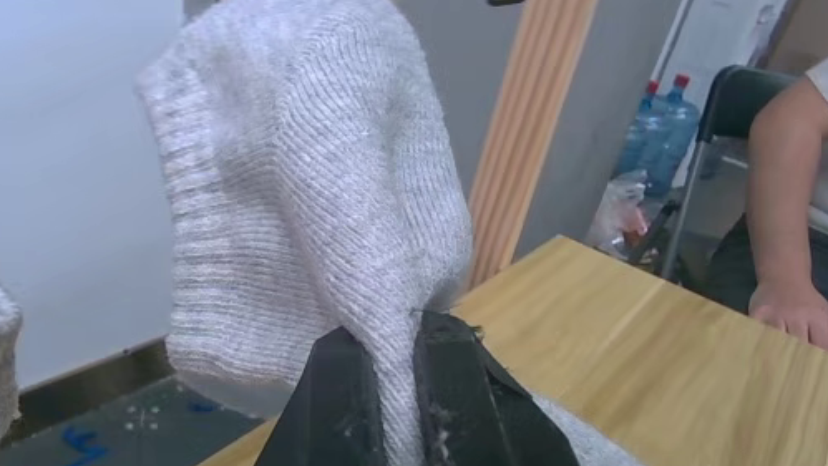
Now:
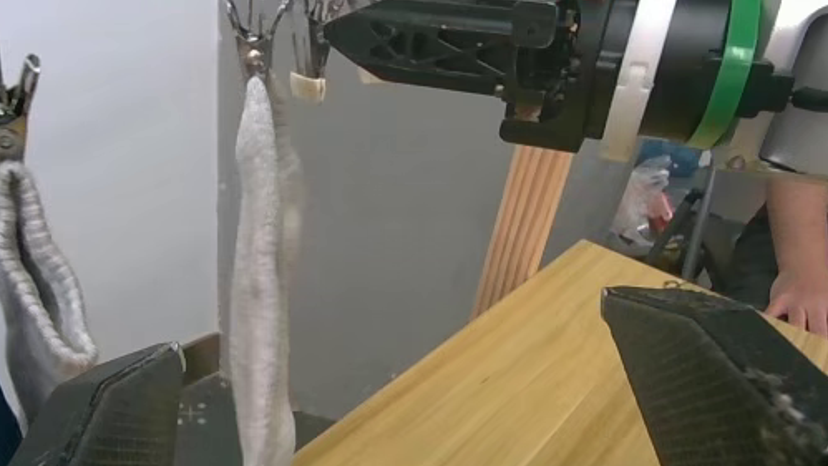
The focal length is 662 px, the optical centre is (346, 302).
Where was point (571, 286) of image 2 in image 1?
[546, 281]
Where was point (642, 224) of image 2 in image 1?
[617, 238]
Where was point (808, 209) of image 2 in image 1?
[788, 219]
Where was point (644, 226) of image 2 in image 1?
[619, 240]
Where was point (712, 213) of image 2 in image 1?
[688, 229]
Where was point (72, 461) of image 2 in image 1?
on the gripper
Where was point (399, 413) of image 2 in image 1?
hidden
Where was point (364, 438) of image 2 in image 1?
hidden
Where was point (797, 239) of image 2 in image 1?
[776, 251]
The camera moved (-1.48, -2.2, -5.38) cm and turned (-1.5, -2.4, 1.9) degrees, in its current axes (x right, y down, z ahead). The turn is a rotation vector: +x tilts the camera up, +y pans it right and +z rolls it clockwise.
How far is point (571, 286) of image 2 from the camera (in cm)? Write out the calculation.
Match in image 1: (546, 281)
Lens distortion: small
Without the rotation = (546, 281) rotated by (1.5, 2.4, -1.9) degrees = (576, 256)
Shift in y = 256 − 286 = -30 px
Pixels from centre = 256 − 302 = -46 px
Depth = (focal length × move down − pixels from centre × move ahead) / shift = (662 × (-2.2) − (-46) × (-5.38)) / (-30) = (-1456.4 − 247.48) / (-30) = -1703.88 / (-30) = 56.8 cm
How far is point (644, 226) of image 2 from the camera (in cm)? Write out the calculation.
Match in image 1: (619, 240)
Lens distortion: small
Without the rotation = (619, 240) rotated by (1.5, 2.4, -1.9) degrees = (650, 211)
Shift in y = 211 − 226 = -15 px
Pixels from centre = 211 − 302 = -91 px
Depth = (focal length × move down − pixels from centre × move ahead) / shift = (662 × (-2.2) − (-91) × (-5.38)) / (-15) = (-1456.4 − 489.58) / (-15) = -1945.98 / (-15) = 129.7 cm
